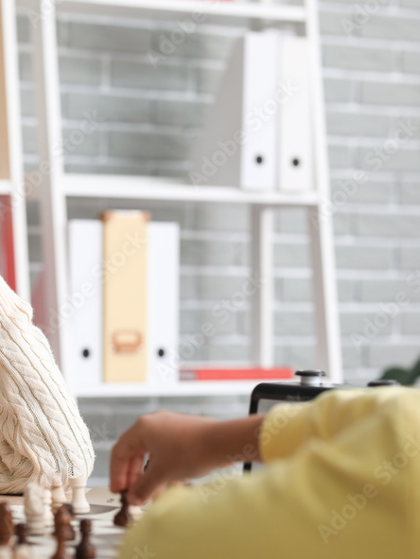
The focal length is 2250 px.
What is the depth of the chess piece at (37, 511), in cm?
256.1
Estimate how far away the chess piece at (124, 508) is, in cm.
269.4
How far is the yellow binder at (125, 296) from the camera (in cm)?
393.6
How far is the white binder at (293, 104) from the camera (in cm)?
403.5
